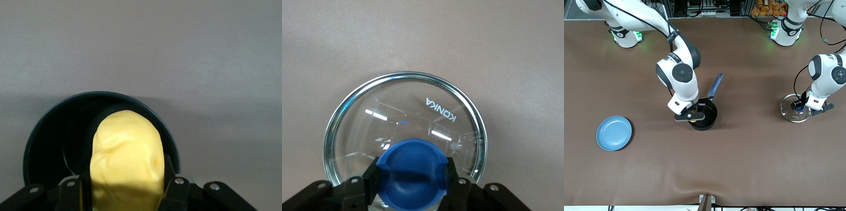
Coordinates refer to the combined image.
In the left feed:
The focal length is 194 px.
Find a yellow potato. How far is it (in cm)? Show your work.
Pixel: (128, 159)
Opposite edges: (90, 161), (164, 161)
Apparent size = 164 − 90 = 74 px
Real size ≈ 4.8 cm
Depth = focal length × real size ÷ apparent size = 194 × 4.8 ÷ 74 = 12.6 cm
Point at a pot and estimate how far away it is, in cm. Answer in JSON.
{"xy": [58, 139], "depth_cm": 27.5}
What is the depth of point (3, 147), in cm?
29.8
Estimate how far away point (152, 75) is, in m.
0.29
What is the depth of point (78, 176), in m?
0.12
